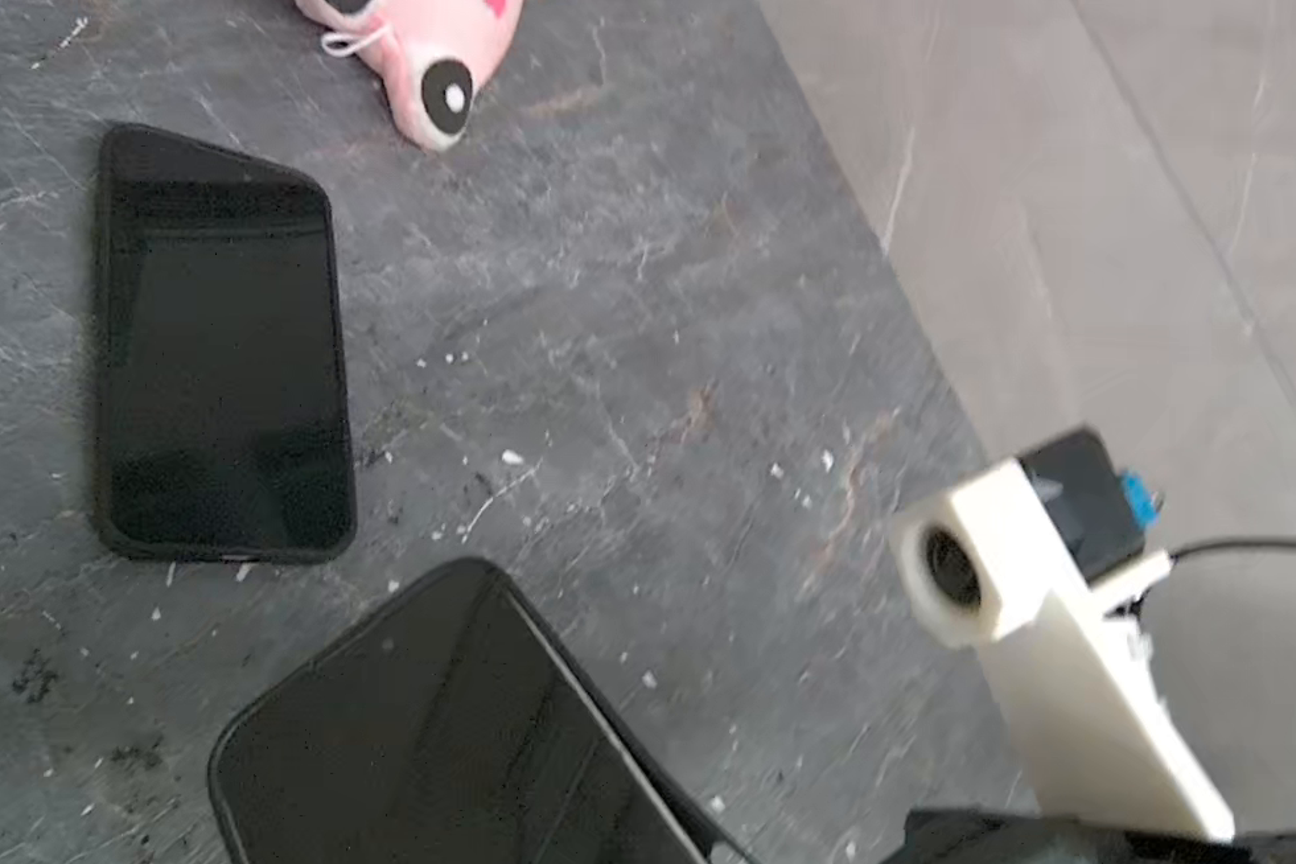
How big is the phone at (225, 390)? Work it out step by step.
Real size ~ 14.8 cm
Edge pixels: (225, 149), (225, 558)
Size in the image = 558 - 149 = 409 px
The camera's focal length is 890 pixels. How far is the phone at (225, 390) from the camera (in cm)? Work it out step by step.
Distance from the camera = focal length * real size / size in the image = 890 * 14.8 / 409 = 32.2 cm
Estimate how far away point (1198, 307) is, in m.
0.604
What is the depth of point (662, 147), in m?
0.535
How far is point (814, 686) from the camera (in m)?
0.441
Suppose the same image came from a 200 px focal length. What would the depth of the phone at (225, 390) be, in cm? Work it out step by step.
Distance from the camera = focal length * real size / size in the image = 200 * 14.8 / 409 = 7.2 cm
